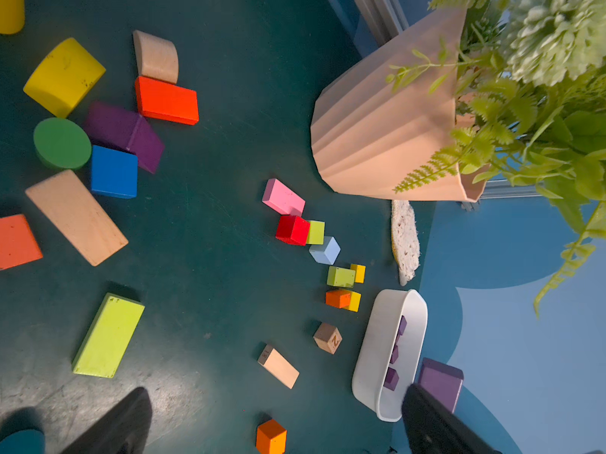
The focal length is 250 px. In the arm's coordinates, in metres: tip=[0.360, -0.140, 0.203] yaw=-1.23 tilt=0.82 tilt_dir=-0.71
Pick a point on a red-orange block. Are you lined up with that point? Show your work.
Red-orange block: pixel (2, 243)
Spot straight below the gripper: (135, 291)
Error right in the picture ≈ -0.079 m
Error up in the picture ≈ 0.047 m
Picture right, in the arm's axes = (cos(yaw), sin(yaw)) = (cos(-1.23), sin(-1.23)) = (0.334, -0.942)
Picture up, in the arm's axes = (-sin(yaw), cos(yaw)) = (0.942, 0.334)
Move = error right · picture right + error up · picture up = -0.079 · (0.334, -0.942) + 0.047 · (0.942, 0.334) = (0.018, 0.090) m
Goal = tip + move = (0.360, -0.140) + (0.018, 0.090) = (0.378, -0.050) m
Length of the move = √(0.018² + 0.090²) = 0.092 m
Lined up (within 0.02 m)? 0.092 ≥ 0.02, so no
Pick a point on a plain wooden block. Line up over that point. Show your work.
Plain wooden block: pixel (60, 196)
Spot straight below the gripper: (135, 291)
Error right in the picture ≈ -0.049 m
Error up in the picture ≈ 0.076 m
Picture right, in the arm's axes = (cos(yaw), sin(yaw)) = (cos(-1.23), sin(-1.23)) = (0.334, -0.942)
Picture up, in the arm's axes = (-sin(yaw), cos(yaw)) = (0.942, 0.334)
Move = error right · picture right + error up · picture up = -0.049 · (0.334, -0.942) + 0.076 · (0.942, 0.334) = (0.055, 0.072) m
Goal = tip + move = (0.360, -0.140) + (0.055, 0.072) = (0.415, -0.068) m
Length of the move = √(0.055² + 0.072²) = 0.091 m
Lined up before moving (within 0.02 m)? 0.091 ≥ 0.02, so no
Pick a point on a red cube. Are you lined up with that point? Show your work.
Red cube: pixel (292, 232)
Spot straight below the gripper: (135, 291)
Error right in the picture ≈ 0.169 m
Error up in the picture ≈ 0.044 m
Picture right, in the arm's axes = (cos(yaw), sin(yaw)) = (cos(-1.23), sin(-1.23)) = (0.334, -0.942)
Picture up, in the arm's axes = (-sin(yaw), cos(yaw)) = (0.942, 0.334)
Move = error right · picture right + error up · picture up = 0.169 · (0.334, -0.942) + 0.044 · (0.942, 0.334) = (0.098, -0.145) m
Goal = tip + move = (0.360, -0.140) + (0.098, -0.145) = (0.458, -0.285) m
Length of the move = √(0.098² + (-0.145)²) = 0.175 m
Lined up (within 0.02 m)? 0.175 ≥ 0.02, so no
